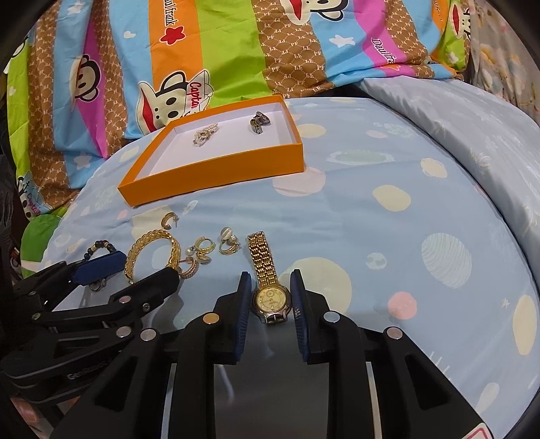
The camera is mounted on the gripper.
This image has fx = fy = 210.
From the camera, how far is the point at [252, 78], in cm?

It's 38.8 centimeters away.

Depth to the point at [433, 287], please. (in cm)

Somewhere near 10.0 centimeters.

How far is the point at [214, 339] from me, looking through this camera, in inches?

2.7 inches from the camera.

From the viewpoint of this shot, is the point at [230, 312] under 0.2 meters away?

yes

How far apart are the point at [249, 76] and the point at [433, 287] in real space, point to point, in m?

That's roughly 0.512 meters.

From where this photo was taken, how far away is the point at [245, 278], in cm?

Roughly 11.3 centimeters from the viewpoint.

